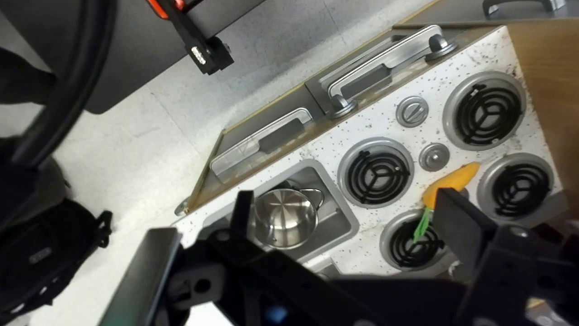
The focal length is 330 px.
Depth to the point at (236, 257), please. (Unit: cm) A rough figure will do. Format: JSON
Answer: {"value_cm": 10}
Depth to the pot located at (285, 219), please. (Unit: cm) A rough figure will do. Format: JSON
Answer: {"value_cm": 66}
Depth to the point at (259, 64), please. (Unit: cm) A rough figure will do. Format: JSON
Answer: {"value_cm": 107}
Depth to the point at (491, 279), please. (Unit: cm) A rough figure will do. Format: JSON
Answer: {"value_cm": 8}
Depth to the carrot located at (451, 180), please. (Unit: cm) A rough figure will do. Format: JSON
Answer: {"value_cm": 60}
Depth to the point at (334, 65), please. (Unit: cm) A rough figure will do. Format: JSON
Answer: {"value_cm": 100}
